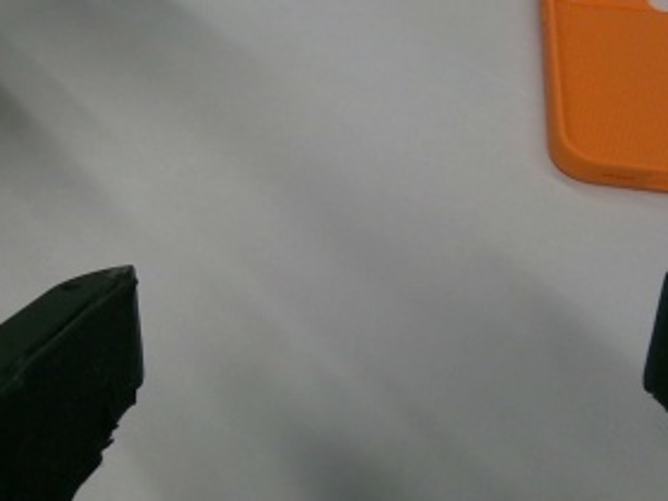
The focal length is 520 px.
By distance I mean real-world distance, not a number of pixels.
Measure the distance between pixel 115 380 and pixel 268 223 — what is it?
10.2 centimetres

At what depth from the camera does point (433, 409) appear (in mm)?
143

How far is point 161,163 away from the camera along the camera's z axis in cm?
19.4

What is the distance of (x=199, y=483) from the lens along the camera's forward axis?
0.135m

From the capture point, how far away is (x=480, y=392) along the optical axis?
144 mm

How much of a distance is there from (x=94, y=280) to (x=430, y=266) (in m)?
0.109

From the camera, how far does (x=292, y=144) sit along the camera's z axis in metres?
0.196

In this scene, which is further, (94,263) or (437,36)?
(437,36)

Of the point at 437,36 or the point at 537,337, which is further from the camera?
the point at 437,36

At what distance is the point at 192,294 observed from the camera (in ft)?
0.537

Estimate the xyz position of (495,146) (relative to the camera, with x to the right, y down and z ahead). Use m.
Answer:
(0.060, -0.039, 0.193)

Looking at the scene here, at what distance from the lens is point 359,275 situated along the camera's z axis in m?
0.166

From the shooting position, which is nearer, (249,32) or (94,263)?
(94,263)

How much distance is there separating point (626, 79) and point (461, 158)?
0.083 m

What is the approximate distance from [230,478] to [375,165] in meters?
0.113

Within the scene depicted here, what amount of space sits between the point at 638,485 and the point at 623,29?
191 mm

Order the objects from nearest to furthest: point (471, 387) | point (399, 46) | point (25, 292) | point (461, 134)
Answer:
point (471, 387), point (25, 292), point (461, 134), point (399, 46)

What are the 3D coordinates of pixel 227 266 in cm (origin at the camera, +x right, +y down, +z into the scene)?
(-3.4, 0.5, 16.9)

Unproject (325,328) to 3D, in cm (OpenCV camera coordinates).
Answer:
(-0.2, 2.3, 15.6)

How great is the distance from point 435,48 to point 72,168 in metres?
0.156

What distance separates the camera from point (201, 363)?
0.152m

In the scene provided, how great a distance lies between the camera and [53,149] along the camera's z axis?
7.84 inches

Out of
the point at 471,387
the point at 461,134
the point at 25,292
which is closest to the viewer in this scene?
the point at 471,387
